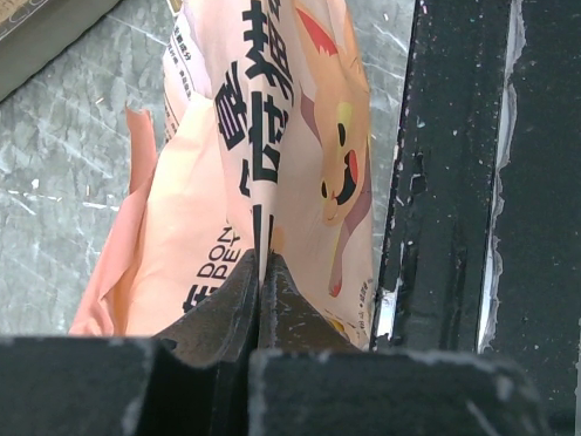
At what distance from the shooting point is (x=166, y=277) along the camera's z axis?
16.6 cm

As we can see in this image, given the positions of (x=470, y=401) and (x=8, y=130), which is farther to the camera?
(x=8, y=130)

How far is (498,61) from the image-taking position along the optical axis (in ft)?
1.001

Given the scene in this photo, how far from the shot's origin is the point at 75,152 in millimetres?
335

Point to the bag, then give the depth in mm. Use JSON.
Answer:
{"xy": [252, 123], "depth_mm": 126}

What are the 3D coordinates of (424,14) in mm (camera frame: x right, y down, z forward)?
(94, -143, 319)

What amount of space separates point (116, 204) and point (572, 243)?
0.982ft

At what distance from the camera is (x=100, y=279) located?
169mm

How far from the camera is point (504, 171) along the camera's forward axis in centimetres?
29.0

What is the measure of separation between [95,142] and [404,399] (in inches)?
13.58

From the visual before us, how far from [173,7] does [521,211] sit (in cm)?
28.2

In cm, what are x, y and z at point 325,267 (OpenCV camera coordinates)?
(1.4, 2.0, 18.4)

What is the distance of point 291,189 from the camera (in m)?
0.146

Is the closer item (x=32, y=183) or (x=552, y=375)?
(x=552, y=375)

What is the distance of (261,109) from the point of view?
0.125 meters

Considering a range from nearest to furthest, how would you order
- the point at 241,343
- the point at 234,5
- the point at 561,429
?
the point at 241,343 < the point at 234,5 < the point at 561,429

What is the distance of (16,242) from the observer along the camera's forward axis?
328mm

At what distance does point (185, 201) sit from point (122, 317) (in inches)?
1.96
